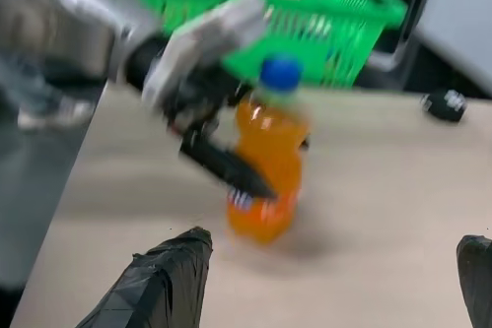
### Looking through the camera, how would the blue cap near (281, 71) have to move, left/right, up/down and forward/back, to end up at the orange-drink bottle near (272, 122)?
1 cm left; 3 cm down; 1 cm forward.

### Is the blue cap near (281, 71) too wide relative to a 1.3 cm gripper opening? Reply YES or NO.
YES.

